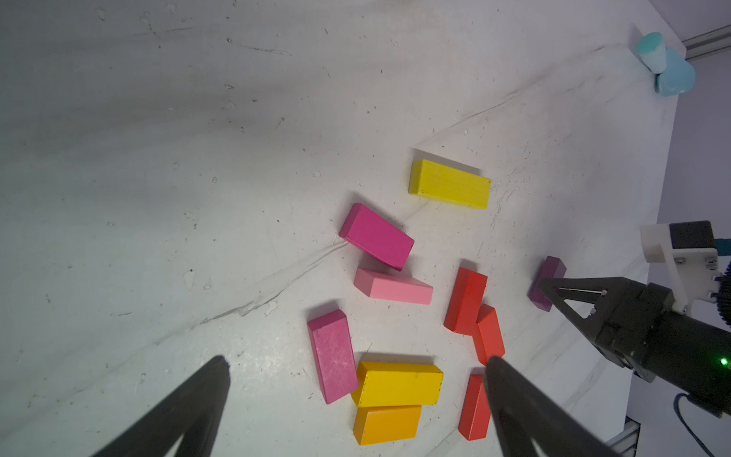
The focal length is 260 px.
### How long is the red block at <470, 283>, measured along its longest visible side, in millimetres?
59 millimetres.

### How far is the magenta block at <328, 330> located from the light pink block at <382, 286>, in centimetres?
5.1 centimetres.

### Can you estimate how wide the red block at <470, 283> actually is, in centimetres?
3.1 centimetres.

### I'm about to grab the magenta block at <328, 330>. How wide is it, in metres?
0.030 metres.

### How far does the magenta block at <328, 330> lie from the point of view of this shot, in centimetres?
19.3 centimetres.

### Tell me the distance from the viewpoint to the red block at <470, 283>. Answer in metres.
0.259 metres.

